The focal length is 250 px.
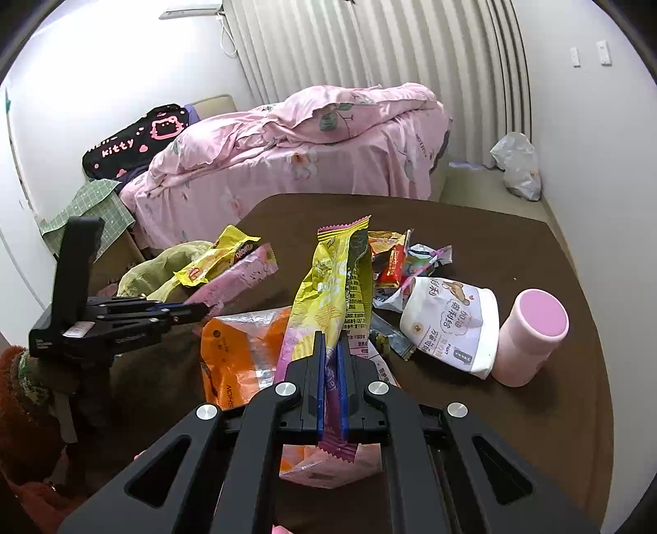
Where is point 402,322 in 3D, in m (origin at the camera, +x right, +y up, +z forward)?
(0.058, -0.036, 0.193)

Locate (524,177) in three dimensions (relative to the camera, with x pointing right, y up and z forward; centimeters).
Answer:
(125.0, 63.3, 116.8)

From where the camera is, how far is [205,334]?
0.18 metres

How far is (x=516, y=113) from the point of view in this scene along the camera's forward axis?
1.25m

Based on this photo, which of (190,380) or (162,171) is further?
(162,171)

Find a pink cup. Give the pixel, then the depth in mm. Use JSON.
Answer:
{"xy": [530, 333], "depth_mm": 124}

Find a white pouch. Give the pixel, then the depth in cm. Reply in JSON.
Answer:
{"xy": [448, 325], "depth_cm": 18.6}

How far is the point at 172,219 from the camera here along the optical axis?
102.2 centimetres

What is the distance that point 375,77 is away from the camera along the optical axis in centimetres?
166.7

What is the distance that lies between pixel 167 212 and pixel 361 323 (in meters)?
1.23

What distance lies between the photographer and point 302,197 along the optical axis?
46.9cm

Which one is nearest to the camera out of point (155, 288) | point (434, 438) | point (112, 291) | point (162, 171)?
point (434, 438)

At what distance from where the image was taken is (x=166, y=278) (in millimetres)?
461

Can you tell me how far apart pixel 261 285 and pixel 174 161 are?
2.702ft

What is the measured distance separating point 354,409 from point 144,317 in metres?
0.19

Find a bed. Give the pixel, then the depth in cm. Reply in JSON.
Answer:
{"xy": [308, 144], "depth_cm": 52.0}

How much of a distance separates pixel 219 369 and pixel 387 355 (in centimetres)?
13.8

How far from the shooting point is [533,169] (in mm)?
1124

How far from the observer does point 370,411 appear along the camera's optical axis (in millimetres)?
71

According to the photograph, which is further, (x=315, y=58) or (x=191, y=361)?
(x=315, y=58)
